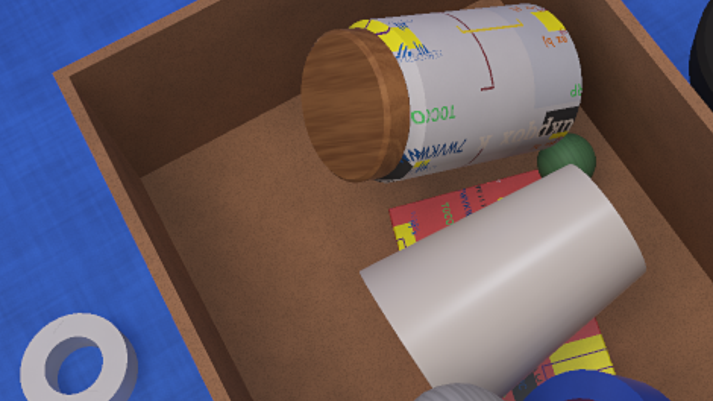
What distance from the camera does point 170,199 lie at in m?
0.634

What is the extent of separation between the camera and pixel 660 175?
565 millimetres

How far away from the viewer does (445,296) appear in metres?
0.469

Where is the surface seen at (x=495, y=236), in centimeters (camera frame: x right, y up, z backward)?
(6.3, -1.6, -48.0)

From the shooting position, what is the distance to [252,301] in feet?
1.971

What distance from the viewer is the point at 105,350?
1.910ft

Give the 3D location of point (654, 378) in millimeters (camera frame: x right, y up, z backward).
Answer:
(157, -94, -555)

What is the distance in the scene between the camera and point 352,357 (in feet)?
1.904

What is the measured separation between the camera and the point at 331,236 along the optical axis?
0.611 metres

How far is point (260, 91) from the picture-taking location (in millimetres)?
630

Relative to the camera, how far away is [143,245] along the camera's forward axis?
0.493 meters

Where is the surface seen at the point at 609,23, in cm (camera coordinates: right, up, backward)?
(12.7, 8.9, -52.8)
